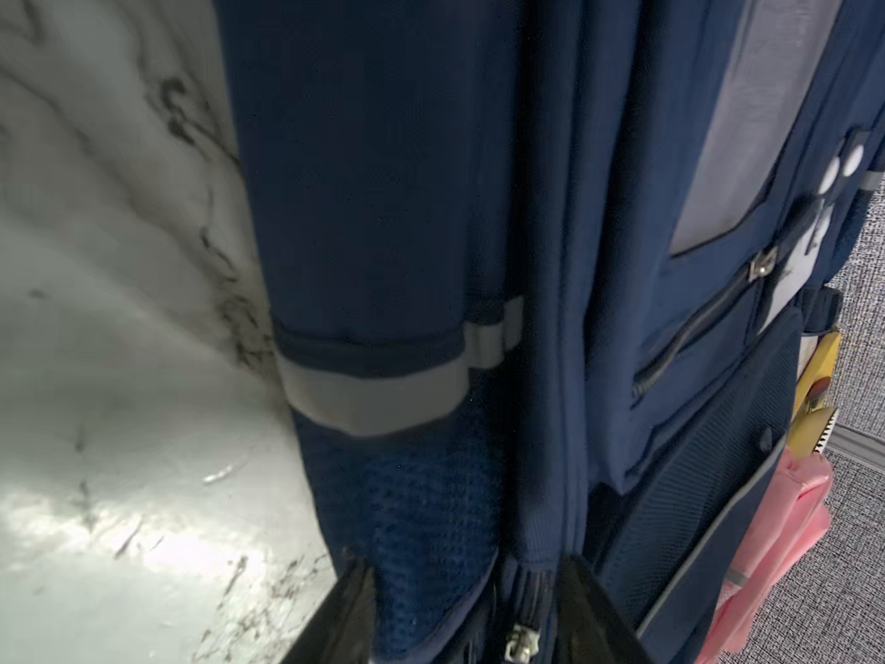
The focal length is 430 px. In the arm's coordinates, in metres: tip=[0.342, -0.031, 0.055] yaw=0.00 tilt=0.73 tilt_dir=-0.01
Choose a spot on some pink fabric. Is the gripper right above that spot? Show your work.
Pink fabric: at (791, 520)
Where the gripper would land: (453, 569)
Offset right in the image ≈ 0.337 m
Offset up in the image ≈ -0.215 m (as if seen from straight overhead; perspective puts the point's pixel above the landing spot)
Image right, in the arm's axes = (cos(yaw), sin(yaw)) = (cos(0.00), sin(0.00)) = (1.000, 0.000)
Image up, in the arm's axes = (-sin(yaw), cos(yaw)) = (0.000, 1.000)
Move = offset right × image right + offset up × image up = 0.337 × (1.000, 0.000) + (-0.215) × (0.000, 1.000) = (0.337, -0.215) m
New position = tip + move = (0.342, -0.031) + (0.337, -0.215) = (0.679, -0.246) m
Length of the move = √(0.337² + (-0.215)²) = 0.400 m
Lined up (within 0.02 m)? 0.400 ≥ 0.02, so no
